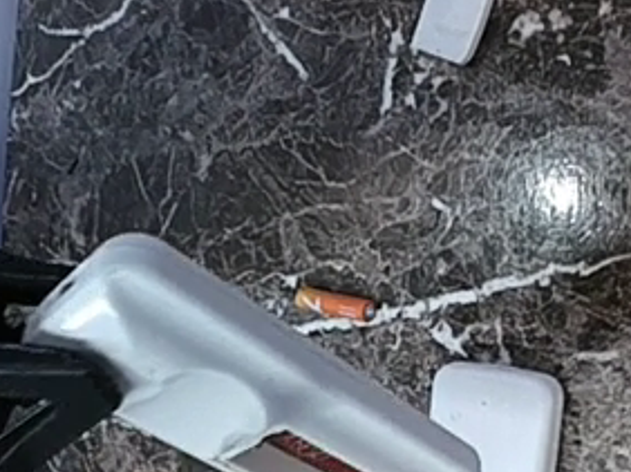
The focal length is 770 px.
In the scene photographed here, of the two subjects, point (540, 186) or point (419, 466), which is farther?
point (540, 186)

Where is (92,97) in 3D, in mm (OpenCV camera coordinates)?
(-157, -100, 526)

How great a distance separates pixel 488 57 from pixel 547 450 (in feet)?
0.51

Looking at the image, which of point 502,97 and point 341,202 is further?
point 341,202

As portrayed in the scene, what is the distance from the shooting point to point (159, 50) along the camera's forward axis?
1.538ft

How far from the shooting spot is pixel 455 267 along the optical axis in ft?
1.03

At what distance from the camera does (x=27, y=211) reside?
1.948 feet

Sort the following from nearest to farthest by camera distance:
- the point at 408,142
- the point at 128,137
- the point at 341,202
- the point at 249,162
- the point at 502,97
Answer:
the point at 502,97 → the point at 408,142 → the point at 341,202 → the point at 249,162 → the point at 128,137

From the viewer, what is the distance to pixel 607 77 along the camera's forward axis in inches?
10.64

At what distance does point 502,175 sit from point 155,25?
0.27 meters

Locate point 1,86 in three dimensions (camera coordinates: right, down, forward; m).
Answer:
(-0.296, -0.146, 0.678)

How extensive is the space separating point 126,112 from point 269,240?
0.17 meters

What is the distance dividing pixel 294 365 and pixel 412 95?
0.19m

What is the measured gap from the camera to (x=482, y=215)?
307mm

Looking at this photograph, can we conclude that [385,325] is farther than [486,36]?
Yes

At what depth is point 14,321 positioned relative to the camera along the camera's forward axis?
0.19 meters

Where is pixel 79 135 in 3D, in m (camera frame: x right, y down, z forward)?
(-0.171, -0.075, 0.537)

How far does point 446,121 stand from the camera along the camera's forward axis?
32.0 centimetres

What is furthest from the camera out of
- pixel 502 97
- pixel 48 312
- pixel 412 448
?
pixel 502 97

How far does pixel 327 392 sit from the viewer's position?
17.3 centimetres

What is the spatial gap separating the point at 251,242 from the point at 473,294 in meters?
0.14

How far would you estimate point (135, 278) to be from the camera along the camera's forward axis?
0.504ft

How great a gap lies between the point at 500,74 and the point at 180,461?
0.29m
